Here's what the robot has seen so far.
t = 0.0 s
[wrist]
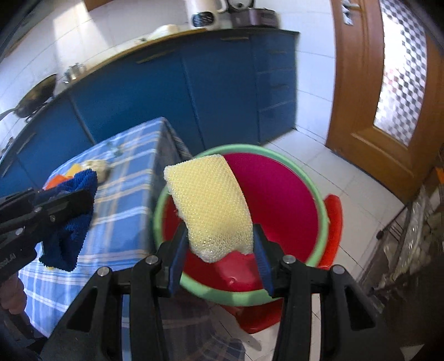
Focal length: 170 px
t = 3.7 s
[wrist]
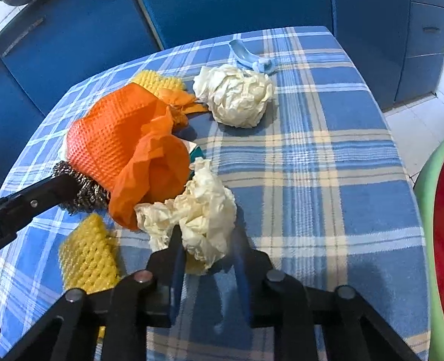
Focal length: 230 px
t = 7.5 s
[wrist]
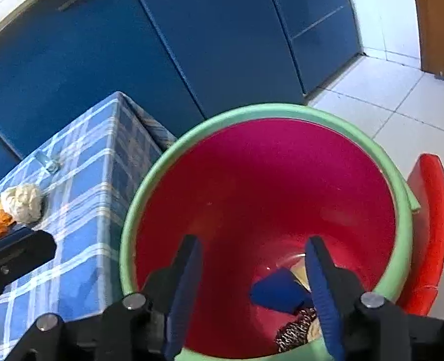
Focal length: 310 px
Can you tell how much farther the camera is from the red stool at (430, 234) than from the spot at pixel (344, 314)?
About 0.121 m.

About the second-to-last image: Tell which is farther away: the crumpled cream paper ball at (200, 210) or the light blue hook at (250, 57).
The farther one is the light blue hook.

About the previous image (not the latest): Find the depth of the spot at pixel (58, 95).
Approximately 0.464 m.

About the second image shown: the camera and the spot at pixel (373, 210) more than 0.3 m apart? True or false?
False.

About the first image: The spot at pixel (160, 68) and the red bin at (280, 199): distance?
My estimate is 0.637 m.

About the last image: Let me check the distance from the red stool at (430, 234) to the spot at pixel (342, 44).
Approximately 1.104 m.

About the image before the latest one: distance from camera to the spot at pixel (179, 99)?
0.208 m from the camera.

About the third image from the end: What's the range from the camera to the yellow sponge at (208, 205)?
Estimated at 0.114 m.

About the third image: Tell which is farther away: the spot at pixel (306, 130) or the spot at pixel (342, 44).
The spot at pixel (342, 44) lies farther out.

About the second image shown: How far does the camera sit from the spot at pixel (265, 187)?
0.155 m or so.

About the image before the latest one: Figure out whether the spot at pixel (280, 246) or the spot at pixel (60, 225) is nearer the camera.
The spot at pixel (280, 246) sits closer.

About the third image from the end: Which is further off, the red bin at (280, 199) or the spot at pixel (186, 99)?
The spot at pixel (186, 99), by depth.

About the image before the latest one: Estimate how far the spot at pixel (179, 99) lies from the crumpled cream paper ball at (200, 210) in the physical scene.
Roughly 0.136 m in a straight line.

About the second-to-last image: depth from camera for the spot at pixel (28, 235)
Roughly 0.189 m from the viewpoint.

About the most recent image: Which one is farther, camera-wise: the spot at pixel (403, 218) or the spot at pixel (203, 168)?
Probably the spot at pixel (203, 168).

